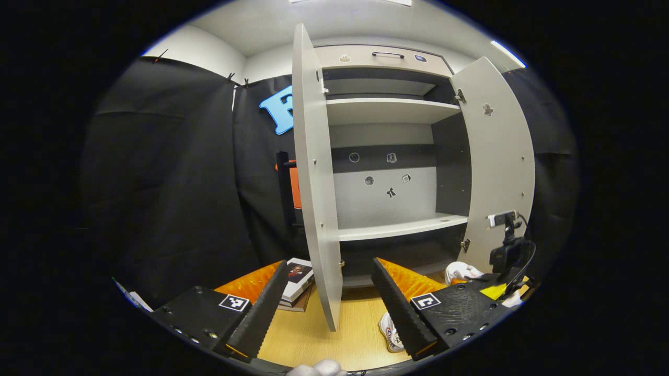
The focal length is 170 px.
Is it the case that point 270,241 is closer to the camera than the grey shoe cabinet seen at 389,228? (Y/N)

N

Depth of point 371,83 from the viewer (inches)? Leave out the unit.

19.0

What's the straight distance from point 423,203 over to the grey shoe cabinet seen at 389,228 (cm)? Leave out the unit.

29.9

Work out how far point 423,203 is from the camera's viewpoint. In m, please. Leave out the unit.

0.647

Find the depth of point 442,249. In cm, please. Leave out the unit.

53.7

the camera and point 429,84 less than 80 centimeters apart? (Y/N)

Y

